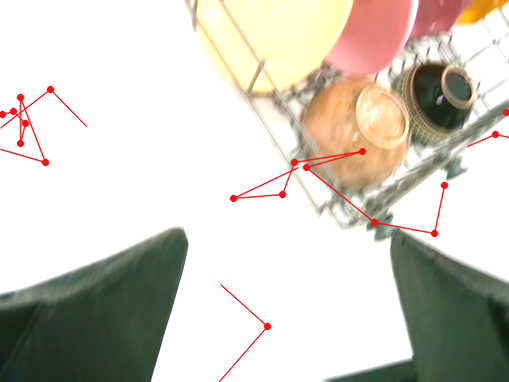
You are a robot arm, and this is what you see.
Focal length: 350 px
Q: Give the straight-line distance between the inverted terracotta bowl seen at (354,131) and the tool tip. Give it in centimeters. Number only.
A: 21.8
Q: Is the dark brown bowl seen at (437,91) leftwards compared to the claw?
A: Nope.
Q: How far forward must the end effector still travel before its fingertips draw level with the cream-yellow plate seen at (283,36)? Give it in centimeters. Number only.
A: 24.6
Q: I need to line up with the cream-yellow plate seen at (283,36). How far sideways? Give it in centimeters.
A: 1.3 to the left
